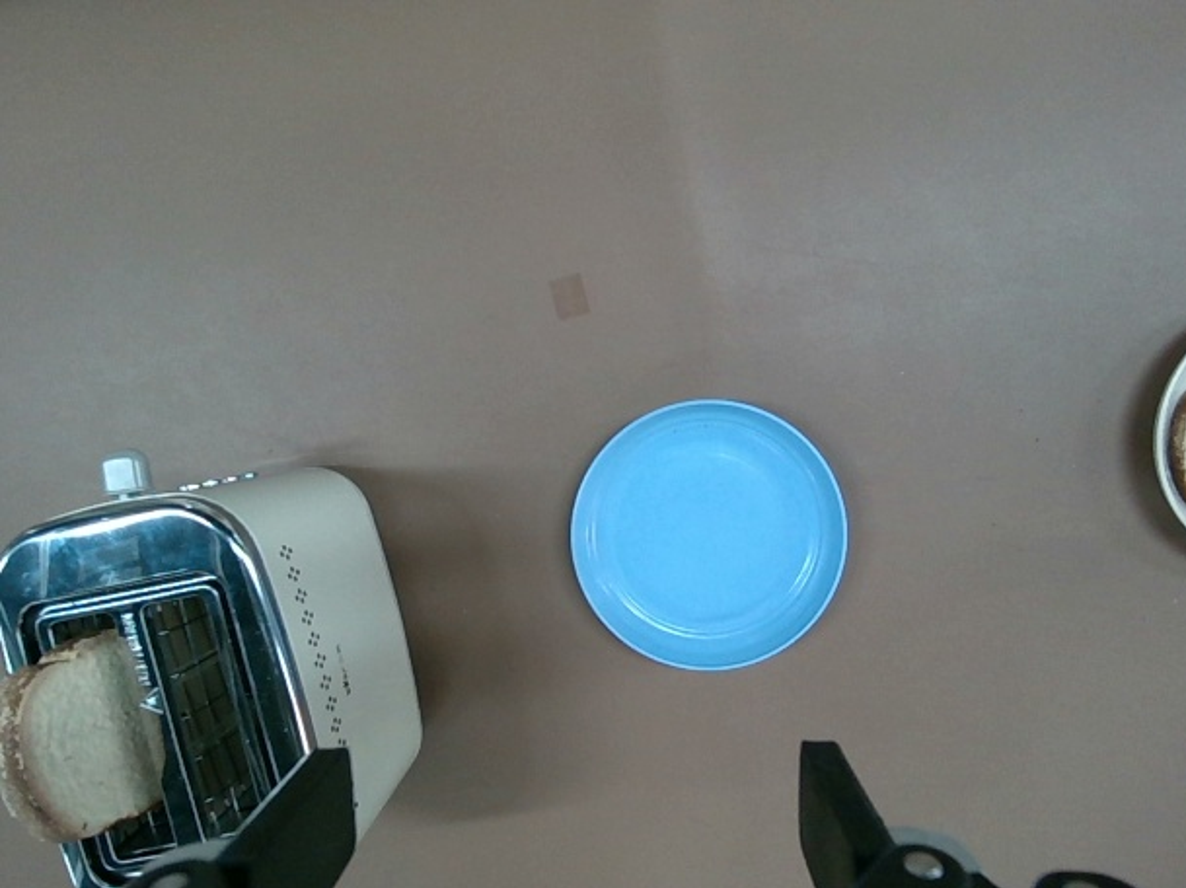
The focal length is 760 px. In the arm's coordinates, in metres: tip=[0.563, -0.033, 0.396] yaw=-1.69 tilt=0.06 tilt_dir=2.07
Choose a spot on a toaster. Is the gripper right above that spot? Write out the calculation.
Toaster: at (244, 585)
Spot straight below the gripper: (640, 494)
Offset right in the image ≈ -0.203 m
Offset up in the image ≈ -0.019 m
Image right, in the arm's axes = (cos(yaw), sin(yaw)) = (cos(-1.69), sin(-1.69)) = (-0.119, -0.993)
Image up, in the arm's axes = (-sin(yaw), cos(yaw)) = (0.993, -0.119)
Move = offset right * image right + offset up * image up = -0.203 * (-0.119, -0.993) + (-0.019) * (0.993, -0.119) = (0.005, 0.204) m
Target = tip + move = (0.563, -0.033) + (0.005, 0.204) = (0.568, 0.171) m
Distance to move = sqrt(0.005^2 + 0.204^2) = 0.204 m
Lined up (within 0.02 m)? 0.204 >= 0.02, so no
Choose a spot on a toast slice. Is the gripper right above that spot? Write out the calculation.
Toast slice: at (80, 744)
Spot straight below the gripper: (640, 494)
Offset right in the image ≈ -0.285 m
Offset up in the image ≈ -0.098 m
Image right, in the arm's axes = (cos(yaw), sin(yaw)) = (cos(-1.69), sin(-1.69)) = (-0.119, -0.993)
Image up, in the arm's axes = (-sin(yaw), cos(yaw)) = (0.993, -0.119)
Move = offset right * image right + offset up * image up = -0.285 * (-0.119, -0.993) + (-0.098) * (0.993, -0.119) = (-0.063, 0.295) m
Target = tip + move = (0.563, -0.033) + (-0.063, 0.295) = (0.500, 0.262) m
Distance to move = sqrt((-0.063)^2 + 0.295^2) = 0.302 m
Lined up (within 0.02 m)? 0.302 >= 0.02, so no
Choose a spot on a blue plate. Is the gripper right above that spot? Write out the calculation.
Blue plate: at (707, 517)
Spot straight below the gripper: (640, 494)
Offset right in the image ≈ 0.049 m
Offset up in the image ≈ -0.017 m
Image right, in the arm's axes = (cos(yaw), sin(yaw)) = (cos(-1.69), sin(-1.69)) = (-0.119, -0.993)
Image up, in the arm's axes = (-sin(yaw), cos(yaw)) = (0.993, -0.119)
Move = offset right * image right + offset up * image up = 0.049 * (-0.119, -0.993) + (-0.017) * (0.993, -0.119) = (-0.023, -0.047) m
Target = tip + move = (0.563, -0.033) + (-0.023, -0.047) = (0.540, -0.080) m
Distance to move = sqrt((-0.023)^2 + (-0.047)^2) = 0.052 m
Lined up (within 0.02 m)? 0.052 >= 0.02, so no
